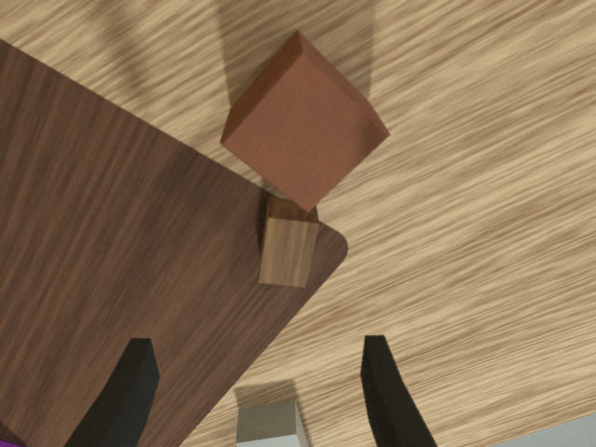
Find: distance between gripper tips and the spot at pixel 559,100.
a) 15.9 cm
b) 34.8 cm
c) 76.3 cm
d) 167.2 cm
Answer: a
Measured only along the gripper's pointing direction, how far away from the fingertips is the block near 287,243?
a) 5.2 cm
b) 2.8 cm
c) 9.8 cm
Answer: a
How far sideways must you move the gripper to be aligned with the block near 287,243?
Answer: right: 1.0 cm
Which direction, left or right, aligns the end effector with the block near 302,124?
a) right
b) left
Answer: a
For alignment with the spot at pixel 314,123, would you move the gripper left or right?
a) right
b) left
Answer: a
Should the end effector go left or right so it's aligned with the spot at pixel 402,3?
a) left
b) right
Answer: b
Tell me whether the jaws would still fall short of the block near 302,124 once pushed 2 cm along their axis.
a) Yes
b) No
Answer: a
